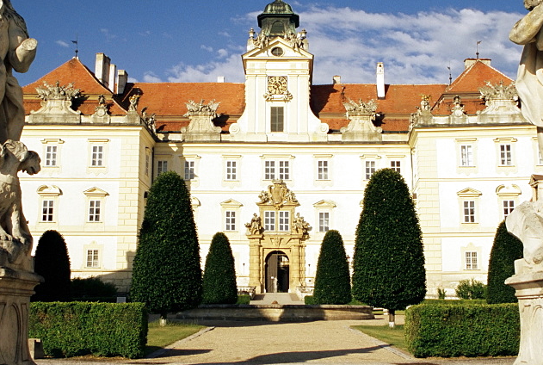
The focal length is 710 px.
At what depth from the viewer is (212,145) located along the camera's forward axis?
44.1 m

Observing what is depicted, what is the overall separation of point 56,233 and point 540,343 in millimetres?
19816

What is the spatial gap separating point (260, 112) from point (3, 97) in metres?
38.6

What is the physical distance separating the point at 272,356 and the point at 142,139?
102 ft

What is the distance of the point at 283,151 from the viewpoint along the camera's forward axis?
44400 millimetres

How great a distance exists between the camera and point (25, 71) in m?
6.59

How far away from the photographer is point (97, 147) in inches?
1655

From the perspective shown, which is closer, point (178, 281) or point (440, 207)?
point (178, 281)

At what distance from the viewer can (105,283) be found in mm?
39070

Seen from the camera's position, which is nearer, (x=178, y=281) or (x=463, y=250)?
(x=178, y=281)

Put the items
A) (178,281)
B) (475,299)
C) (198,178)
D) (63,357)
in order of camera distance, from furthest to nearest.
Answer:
1. (198,178)
2. (475,299)
3. (178,281)
4. (63,357)

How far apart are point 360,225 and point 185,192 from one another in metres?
6.25

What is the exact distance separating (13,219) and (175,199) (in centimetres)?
1837

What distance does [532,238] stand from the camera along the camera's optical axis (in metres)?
6.20

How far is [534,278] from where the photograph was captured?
585 cm

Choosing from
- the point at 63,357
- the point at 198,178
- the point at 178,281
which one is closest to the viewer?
the point at 63,357

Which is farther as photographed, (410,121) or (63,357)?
(410,121)

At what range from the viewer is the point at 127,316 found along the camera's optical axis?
13.2 metres

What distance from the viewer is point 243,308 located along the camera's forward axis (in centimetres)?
2999

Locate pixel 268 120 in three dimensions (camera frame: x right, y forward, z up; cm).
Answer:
(-17, 4471, 388)

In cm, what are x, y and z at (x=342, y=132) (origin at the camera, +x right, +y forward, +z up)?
(442, 4468, 317)

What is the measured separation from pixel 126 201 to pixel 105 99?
6.65 meters

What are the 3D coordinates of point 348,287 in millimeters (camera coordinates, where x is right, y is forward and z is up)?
(3449, 32061, -4647)
